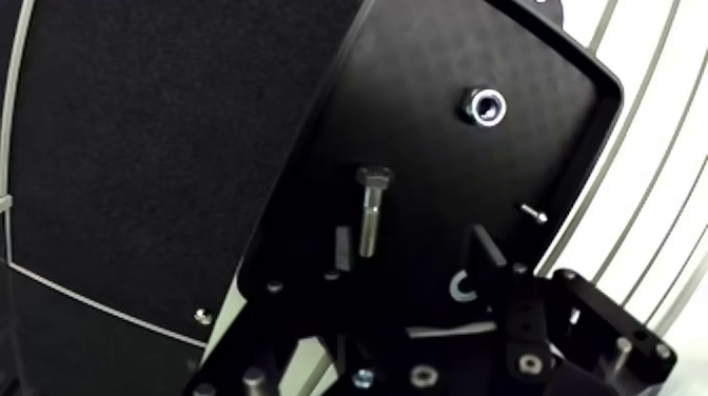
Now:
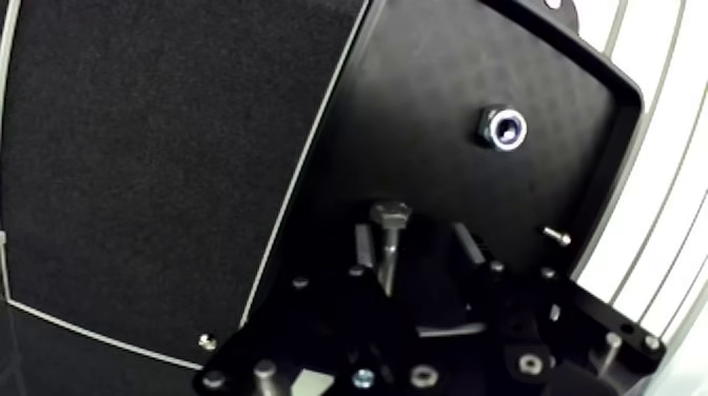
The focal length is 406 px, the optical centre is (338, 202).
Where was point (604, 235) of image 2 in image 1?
[582, 220]
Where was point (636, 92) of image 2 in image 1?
[617, 84]
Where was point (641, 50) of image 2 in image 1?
[626, 47]
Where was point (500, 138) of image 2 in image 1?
[481, 115]
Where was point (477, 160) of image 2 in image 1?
[459, 134]
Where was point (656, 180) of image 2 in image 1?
[638, 173]
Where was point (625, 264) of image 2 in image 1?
[603, 253]
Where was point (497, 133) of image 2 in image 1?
[478, 110]
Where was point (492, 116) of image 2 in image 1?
[474, 94]
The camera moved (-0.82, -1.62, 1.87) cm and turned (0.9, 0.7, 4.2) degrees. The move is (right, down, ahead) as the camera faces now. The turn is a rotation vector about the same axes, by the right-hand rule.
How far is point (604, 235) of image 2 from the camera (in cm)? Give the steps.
In image 1: (582, 220)
Lens distortion: too large to triangulate
Depth by eye ≈ 20.7 cm
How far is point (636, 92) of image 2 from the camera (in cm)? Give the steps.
In image 1: (617, 84)
Lens distortion: too large to triangulate
Depth by eye ≈ 15.8 cm
